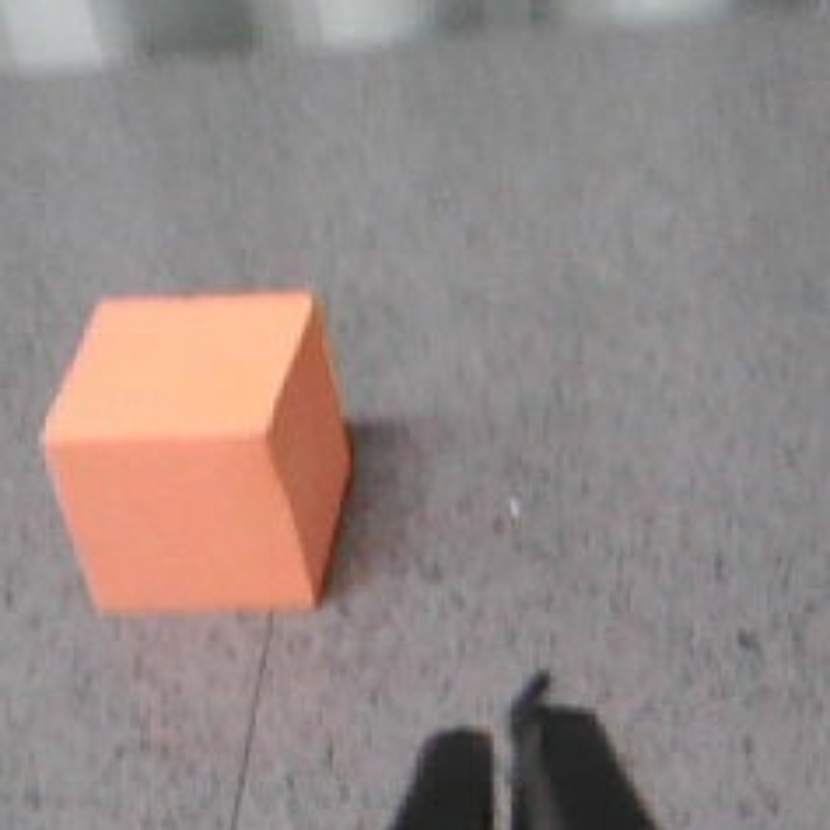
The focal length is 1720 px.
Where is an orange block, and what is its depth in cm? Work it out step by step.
Position in the image: (194, 432)
Edge pixels: (192, 299), (200, 607)
Size in pixels = √((200 - 192)² + (607 - 299)²) = 308 px
Real size ≈ 8.2 cm
Depth = focal length × real size / size in pixels = 1720 × 8.2 / 308 = 45.8 cm
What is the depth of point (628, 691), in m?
0.42
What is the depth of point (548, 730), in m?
0.11
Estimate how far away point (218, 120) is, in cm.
67.7
